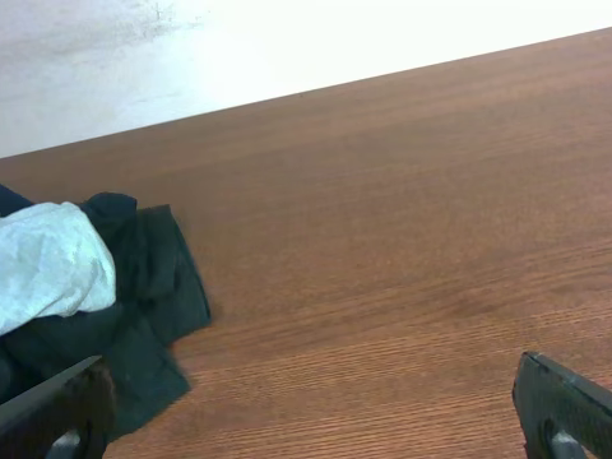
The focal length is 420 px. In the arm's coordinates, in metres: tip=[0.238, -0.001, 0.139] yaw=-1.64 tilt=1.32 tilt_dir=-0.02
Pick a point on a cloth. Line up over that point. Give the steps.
Cloth: pixel (3, 272)
Where the gripper would land: below the image
Error right in the image ≈ -0.217 m
Error up in the image ≈ 0.131 m
Image right, in the arm's axes = (cos(yaw), sin(yaw)) = (cos(-1.64), sin(-1.64)) = (-0.069, -0.998)
Image up, in the arm's axes = (-sin(yaw), cos(yaw)) = (0.998, -0.069)
Move = error right * image right + error up * image up = -0.217 * (-0.069, -0.998) + 0.131 * (0.998, -0.069) = (0.146, 0.208) m
New position = tip + move = (0.238, -0.001) + (0.146, 0.208) = (0.384, 0.207) m
Distance to move = sqrt(0.146^2 + 0.208^2) = 0.254 m
Lined up before the move (within 0.02 m)? 0.254 >= 0.02, so no
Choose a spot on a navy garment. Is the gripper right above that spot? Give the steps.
Navy garment: pixel (158, 311)
Where the gripper would land: below the image
Error right in the image ≈ -0.146 m
Error up in the image ≈ 0.146 m
Image right, in the arm's axes = (cos(yaw), sin(yaw)) = (cos(-1.64), sin(-1.64)) = (-0.069, -0.998)
Image up, in the arm's axes = (-sin(yaw), cos(yaw)) = (0.998, -0.069)
Move = error right * image right + error up * image up = -0.146 * (-0.069, -0.998) + 0.146 * (0.998, -0.069) = (0.156, 0.136) m
New position = tip + move = (0.238, -0.001) + (0.156, 0.136) = (0.394, 0.135) m
Distance to move = sqrt(0.156^2 + 0.136^2) = 0.207 m
Lined up (within 0.02 m)? 0.207 >= 0.02, so no
